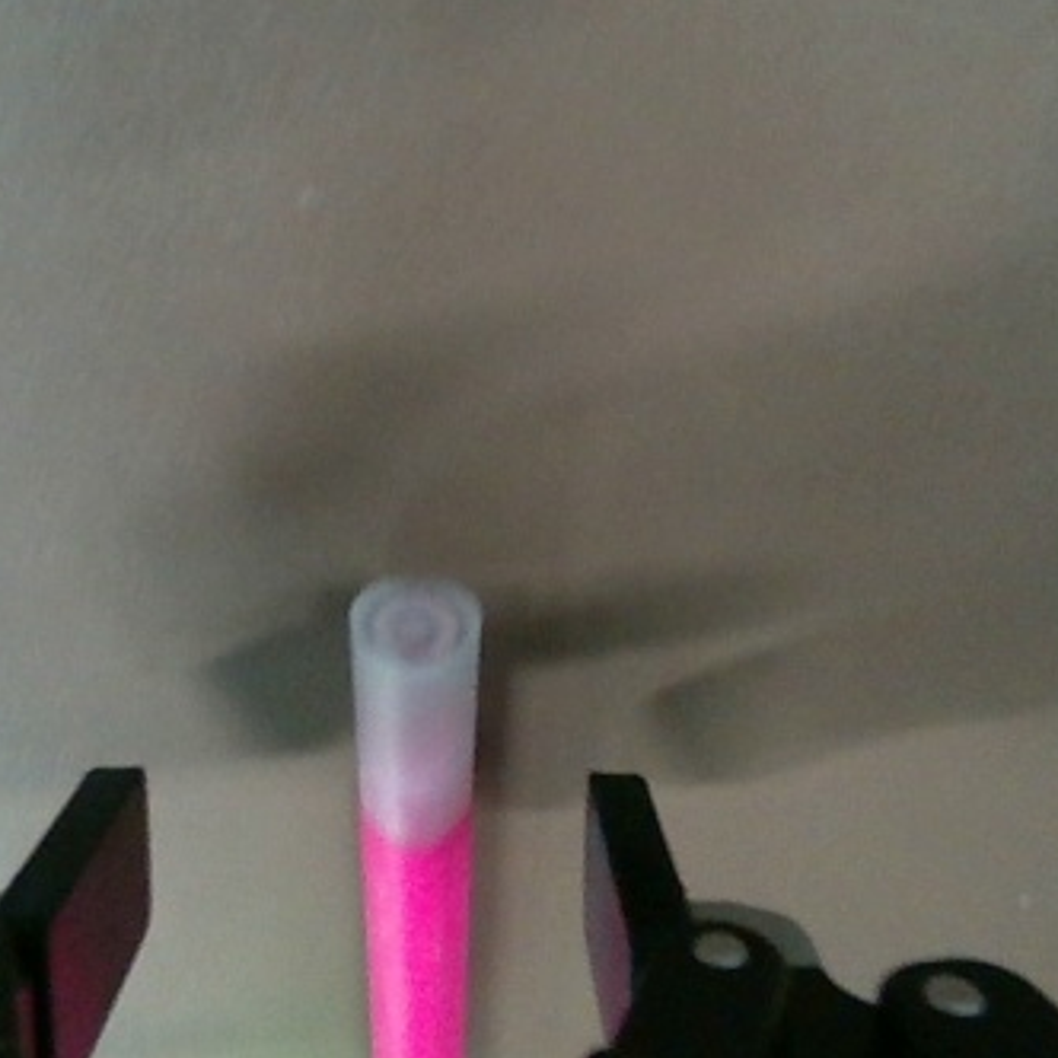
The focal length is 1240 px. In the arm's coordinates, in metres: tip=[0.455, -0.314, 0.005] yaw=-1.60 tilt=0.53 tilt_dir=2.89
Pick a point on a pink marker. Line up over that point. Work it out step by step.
Pink marker: at (419, 913)
Where the gripper would land: (365, 859)
Gap right in the picture ≈ 0.007 m
Gap up in the picture ≈ -0.011 m
Picture right, in the arm's axes = (cos(yaw), sin(yaw)) = (cos(-1.60), sin(-1.60)) = (-0.029, -1.000)
Picture up, in the arm's axes = (-sin(yaw), cos(yaw)) = (1.000, -0.029)
Move = gap right · picture right + gap up · picture up = 0.007 · (-0.029, -1.000) + (-0.011) · (1.000, -0.029) = (-0.011, -0.007) m
Goal = tip + move = (0.455, -0.314) + (-0.011, -0.007) = (0.444, -0.321) m
Length of the move = √((-0.011)² + (-0.007)²) = 0.013 m
Lined up to begin with (within 0.02 m)? 0.013 < 0.02, so yes
